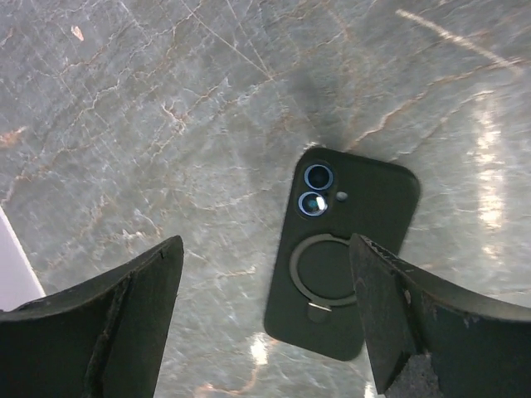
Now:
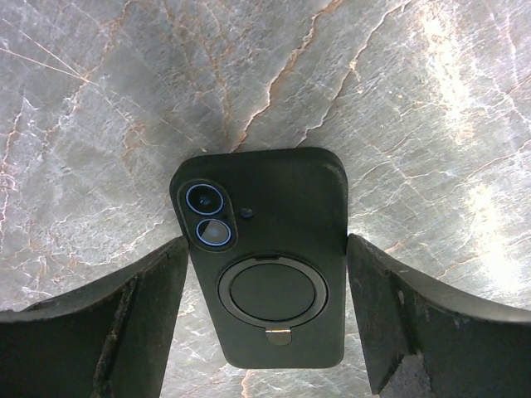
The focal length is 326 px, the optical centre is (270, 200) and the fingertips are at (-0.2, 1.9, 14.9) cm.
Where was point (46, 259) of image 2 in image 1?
[168, 192]
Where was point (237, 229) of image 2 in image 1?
[331, 206]
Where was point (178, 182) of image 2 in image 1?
[306, 159]
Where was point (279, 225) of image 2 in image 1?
[358, 213]
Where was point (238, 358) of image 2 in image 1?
[274, 324]
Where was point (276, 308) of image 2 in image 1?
[327, 285]
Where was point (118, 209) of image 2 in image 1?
[242, 169]
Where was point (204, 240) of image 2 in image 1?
[302, 208]
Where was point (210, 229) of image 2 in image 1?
[311, 200]
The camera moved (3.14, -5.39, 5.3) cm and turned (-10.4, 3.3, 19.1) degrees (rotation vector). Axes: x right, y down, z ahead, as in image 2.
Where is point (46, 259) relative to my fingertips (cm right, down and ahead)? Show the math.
In image 1: (168, 192)
Lens distortion: small
With the camera's turn undone = (168, 192) rotated by (10.4, -3.3, -19.1) degrees = (139, 171)
Disparity in x = 139 - 46 = 93 px
Pixels from centre = 139 - 270 = -131 px
Depth = (focal length * move right - pixels from centre * move ahead) / disparity = (326 * 3.14 - (-131) * 5.3) / 93 = (1023.64 - (-694.3)) / 93 = 1717.94 / 93 = 18.5 cm
Right of the camera: about -12.9 cm
Down from the camera: about 3.4 cm
Offset = (right, down, depth) - fingertips = (-12.9, 3.4, 18.5) - (-0.2, 1.9, 14.9) = (-12.7, 1.5, 3.6) cm
Between the fingers? no
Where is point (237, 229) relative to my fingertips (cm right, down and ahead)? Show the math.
In image 1: (331, 206)
Lens distortion: small
With the camera's turn undone = (331, 206) rotated by (10.4, -3.3, -19.1) degrees = (302, 130)
Disparity in y = 130 - 229 = -99 px
Pixels from centre = 130 - 200 = -70 px
Depth = (focal length * move down - pixels from centre * move ahead) / disparity = (326 * (-5.39) - (-70) * 5.3) / (-99) = (-1757.14 - (-371)) / (-99) = -1386.14 / (-99) = 14.0 cm
Right of the camera = (x - centre x) * depth / focal length = (237 - 270) * 14.0 / 326 = -1.4 cm
Down from the camera = (y - centre y) * depth / focal length = (229 - 200) * 14.0 / 326 = 1.2 cm
Offset = (right, down, depth) - fingertips = (-1.4, 1.2, 14.0) - (-0.2, 1.9, 14.9) = (-1.2, -0.7, -0.9) cm
Between the fingers? maybe
